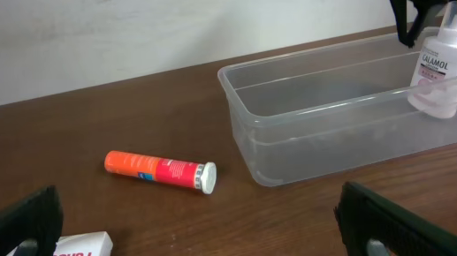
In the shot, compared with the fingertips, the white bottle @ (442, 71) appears higher.
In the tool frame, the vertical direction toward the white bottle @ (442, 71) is down.
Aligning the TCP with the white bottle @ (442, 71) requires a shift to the right.
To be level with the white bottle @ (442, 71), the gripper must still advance 24.8 cm.
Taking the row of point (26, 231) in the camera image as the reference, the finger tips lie above it.
